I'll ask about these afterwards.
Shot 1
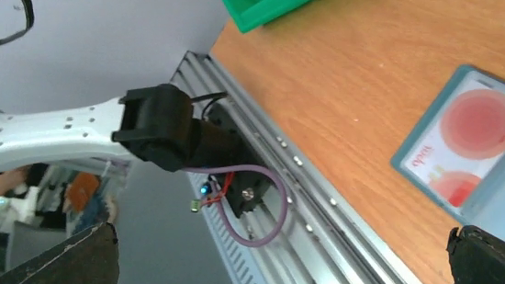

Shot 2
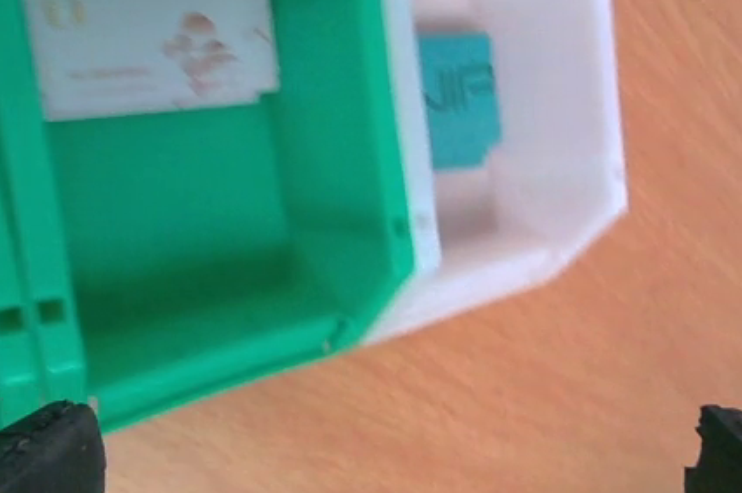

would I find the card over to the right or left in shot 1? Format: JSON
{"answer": "right"}
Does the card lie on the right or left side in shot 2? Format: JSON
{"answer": "left"}
